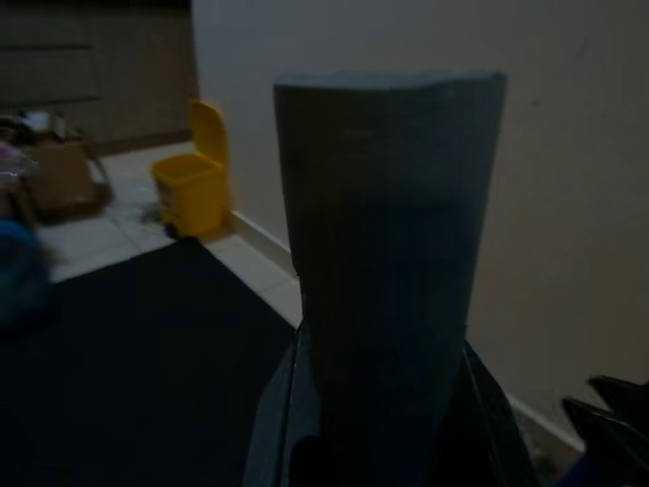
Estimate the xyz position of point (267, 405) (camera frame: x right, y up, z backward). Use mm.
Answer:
(-11, -29, -72)

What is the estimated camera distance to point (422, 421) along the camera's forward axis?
6.6cm

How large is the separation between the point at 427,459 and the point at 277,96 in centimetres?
6.3

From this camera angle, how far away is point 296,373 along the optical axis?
73 millimetres

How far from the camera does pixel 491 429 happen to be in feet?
0.22

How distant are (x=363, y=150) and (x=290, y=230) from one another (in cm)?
1.9

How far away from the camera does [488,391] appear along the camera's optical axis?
7.4 cm

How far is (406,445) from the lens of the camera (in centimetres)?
6.7

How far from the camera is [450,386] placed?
0.07m

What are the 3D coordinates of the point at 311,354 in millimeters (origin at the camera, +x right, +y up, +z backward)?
(-3, -19, -70)

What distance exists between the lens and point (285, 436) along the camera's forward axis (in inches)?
2.50

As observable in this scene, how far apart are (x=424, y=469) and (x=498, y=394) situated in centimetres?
1.9

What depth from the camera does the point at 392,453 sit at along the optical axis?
0.07 meters

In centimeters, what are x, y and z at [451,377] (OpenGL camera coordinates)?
(2.0, -2.2, -6.7)

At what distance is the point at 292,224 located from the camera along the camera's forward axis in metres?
0.07
